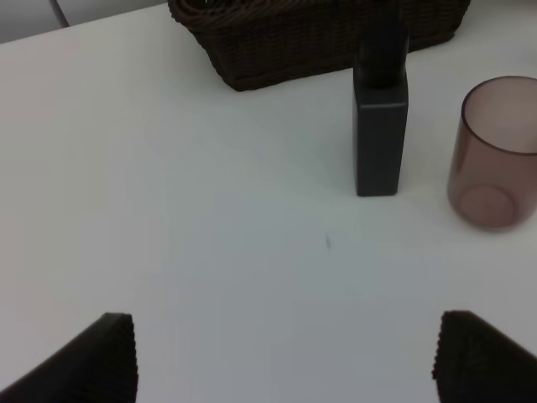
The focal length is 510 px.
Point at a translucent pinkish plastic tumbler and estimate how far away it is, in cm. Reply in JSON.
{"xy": [492, 178], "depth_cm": 33.4}
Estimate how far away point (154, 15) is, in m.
0.602
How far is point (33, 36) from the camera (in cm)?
60.5
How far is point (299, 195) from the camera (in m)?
0.435
